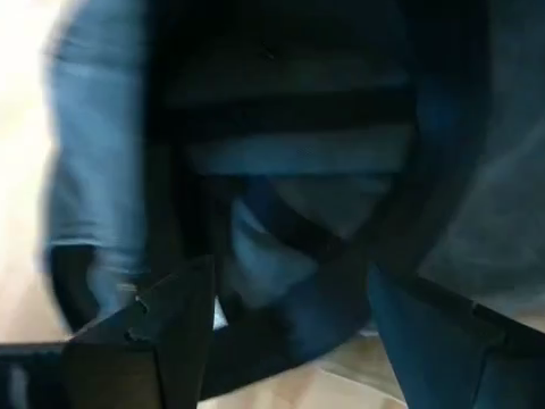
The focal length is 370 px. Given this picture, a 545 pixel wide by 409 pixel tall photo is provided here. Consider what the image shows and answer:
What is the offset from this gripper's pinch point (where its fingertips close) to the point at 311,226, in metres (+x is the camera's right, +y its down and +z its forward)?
(0.015, -0.007, 0.101)

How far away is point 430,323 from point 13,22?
0.887 feet

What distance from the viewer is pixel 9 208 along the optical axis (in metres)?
0.214

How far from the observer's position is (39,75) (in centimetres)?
21.7

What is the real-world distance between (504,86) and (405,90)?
0.190 ft

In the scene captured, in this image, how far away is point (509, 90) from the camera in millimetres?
208

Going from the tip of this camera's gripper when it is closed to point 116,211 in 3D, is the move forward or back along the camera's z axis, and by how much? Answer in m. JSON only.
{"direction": "forward", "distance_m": 0.074}

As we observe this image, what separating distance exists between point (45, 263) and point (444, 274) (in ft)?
0.736

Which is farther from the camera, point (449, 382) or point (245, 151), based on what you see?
point (245, 151)

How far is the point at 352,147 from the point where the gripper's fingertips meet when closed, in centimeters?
11.5

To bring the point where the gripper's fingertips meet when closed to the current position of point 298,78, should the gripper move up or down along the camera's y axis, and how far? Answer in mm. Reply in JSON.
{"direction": "up", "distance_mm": 91}

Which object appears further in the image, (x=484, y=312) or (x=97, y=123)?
(x=97, y=123)

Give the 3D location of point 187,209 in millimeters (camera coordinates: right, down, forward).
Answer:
(-48, 3, 206)

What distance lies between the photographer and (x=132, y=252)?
0.605 ft

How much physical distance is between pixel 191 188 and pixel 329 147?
82 millimetres

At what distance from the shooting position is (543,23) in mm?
206

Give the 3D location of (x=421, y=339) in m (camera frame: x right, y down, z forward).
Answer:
(0.032, 0.028, 0.078)

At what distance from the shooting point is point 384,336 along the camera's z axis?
9.5 cm

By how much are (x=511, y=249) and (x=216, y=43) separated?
205 millimetres

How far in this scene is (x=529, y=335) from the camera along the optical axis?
6.5 cm

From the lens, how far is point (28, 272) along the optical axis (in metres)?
0.214

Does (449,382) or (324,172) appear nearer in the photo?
(449,382)

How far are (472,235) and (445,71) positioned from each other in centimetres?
9.3

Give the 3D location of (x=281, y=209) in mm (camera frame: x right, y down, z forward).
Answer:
(5, 3, 212)

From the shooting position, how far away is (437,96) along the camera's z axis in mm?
196
